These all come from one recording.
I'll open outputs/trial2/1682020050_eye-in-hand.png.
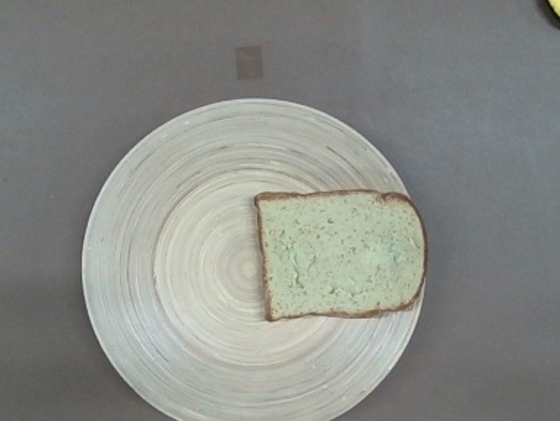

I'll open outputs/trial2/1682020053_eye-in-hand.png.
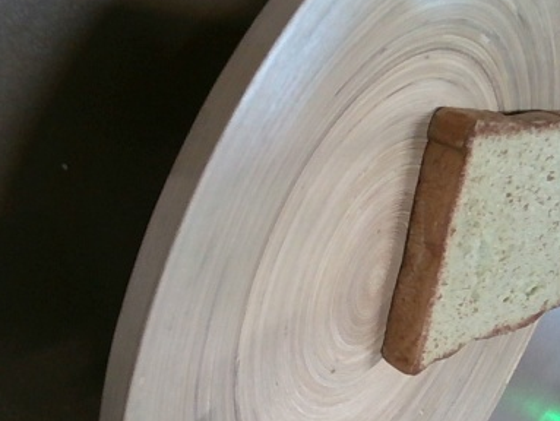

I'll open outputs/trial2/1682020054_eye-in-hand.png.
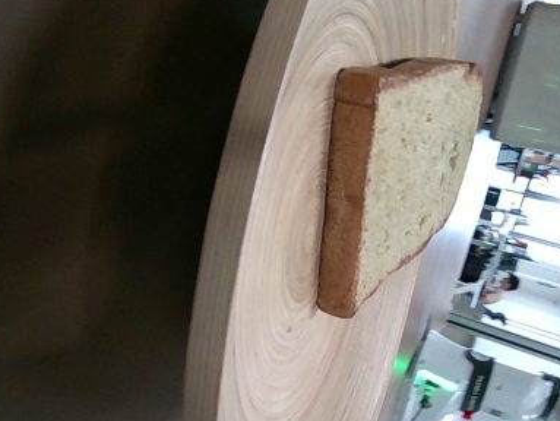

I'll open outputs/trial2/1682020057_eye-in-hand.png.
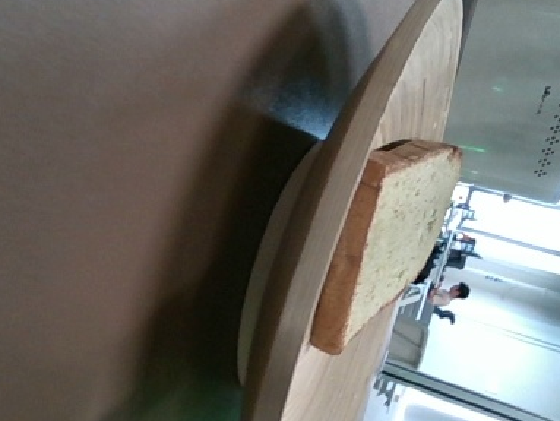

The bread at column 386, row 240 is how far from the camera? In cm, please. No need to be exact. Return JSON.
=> {"answer_cm": 26}
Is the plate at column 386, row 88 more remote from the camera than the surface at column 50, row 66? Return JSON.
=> {"answer": true}
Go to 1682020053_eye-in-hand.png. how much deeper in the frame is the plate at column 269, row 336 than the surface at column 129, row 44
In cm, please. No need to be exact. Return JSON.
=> {"answer_cm": 5}
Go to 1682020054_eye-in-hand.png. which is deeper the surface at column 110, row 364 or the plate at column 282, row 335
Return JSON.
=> {"answer": "plate at column 282, row 335"}
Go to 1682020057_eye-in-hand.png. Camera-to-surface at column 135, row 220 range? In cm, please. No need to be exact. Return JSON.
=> {"answer_cm": 14}
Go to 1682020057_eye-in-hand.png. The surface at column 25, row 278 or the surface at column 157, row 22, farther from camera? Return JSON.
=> {"answer": "surface at column 157, row 22"}
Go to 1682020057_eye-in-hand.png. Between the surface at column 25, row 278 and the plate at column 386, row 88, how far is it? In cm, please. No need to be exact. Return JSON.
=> {"answer_cm": 12}
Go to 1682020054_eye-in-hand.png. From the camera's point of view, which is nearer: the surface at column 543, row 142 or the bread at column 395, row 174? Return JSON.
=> {"answer": "bread at column 395, row 174"}
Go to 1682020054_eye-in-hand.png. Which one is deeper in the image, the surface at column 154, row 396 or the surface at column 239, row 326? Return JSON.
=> {"answer": "surface at column 154, row 396"}
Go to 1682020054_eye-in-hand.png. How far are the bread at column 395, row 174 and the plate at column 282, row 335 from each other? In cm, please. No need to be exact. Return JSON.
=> {"answer_cm": 8}
